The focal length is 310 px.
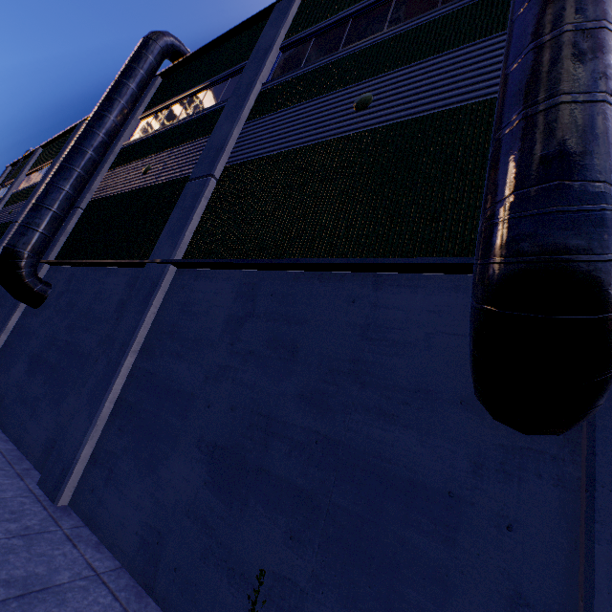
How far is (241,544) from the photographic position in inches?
147

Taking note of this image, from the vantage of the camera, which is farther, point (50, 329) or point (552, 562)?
point (50, 329)

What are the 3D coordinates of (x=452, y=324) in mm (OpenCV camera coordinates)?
(1707, 217, 3559)

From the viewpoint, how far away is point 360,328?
13.5 feet

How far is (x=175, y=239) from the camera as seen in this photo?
282 inches

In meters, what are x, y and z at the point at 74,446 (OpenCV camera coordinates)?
(-4.43, 2.68, 5.85)

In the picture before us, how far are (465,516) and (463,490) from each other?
215mm

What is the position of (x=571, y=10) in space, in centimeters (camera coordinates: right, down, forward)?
(229, -255, 264)

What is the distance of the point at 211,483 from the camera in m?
4.28

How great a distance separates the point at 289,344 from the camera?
4.59 m

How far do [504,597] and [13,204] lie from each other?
2872cm

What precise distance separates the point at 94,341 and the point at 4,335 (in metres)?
6.04

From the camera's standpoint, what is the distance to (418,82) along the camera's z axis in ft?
18.2

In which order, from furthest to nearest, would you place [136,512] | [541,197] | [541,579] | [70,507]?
[70,507]
[136,512]
[541,579]
[541,197]

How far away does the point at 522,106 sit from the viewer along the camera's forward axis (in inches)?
101

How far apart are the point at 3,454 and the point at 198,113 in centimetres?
1084

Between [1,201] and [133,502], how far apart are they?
27.4 metres

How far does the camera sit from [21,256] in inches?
381

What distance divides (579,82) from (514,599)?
162 inches

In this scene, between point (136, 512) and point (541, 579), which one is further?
point (136, 512)

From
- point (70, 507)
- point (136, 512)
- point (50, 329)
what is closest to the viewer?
point (136, 512)

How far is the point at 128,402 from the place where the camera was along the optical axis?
5914mm

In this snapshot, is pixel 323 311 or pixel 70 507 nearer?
pixel 323 311
